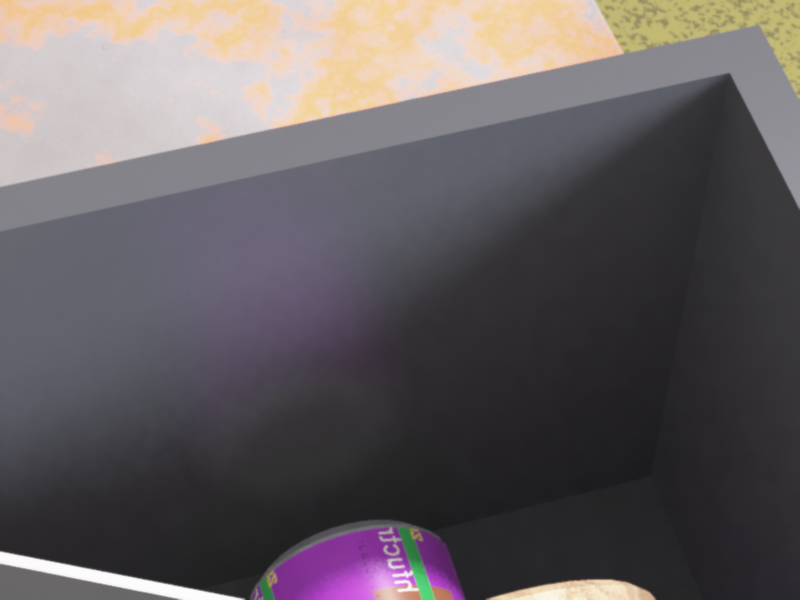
Question: 60 cm — is point <327, 1> closer than that to the camera?
Answer: No.

Question: Tell me the distance from the viewpoint to point <305, 491>. Answer in a sentence.
Answer: Along the camera's viewing axis, point <305, 491> is 56.9 cm out.

Question: how far away is point <83, 248> from point <570, 299>
Answer in a sentence.
Answer: The distance from point <570, 299> to point <83, 248> is 12.9 cm.

Question: Distance of point <186, 273> from the lens? Answer in a sentence.
Answer: From the lens, point <186, 273> is about 48.2 cm away.

Question: Can you tell how far point <83, 248> is from the camera? Answer in a sentence.
Answer: Judging by eye, point <83, 248> is 46.5 cm from the camera.

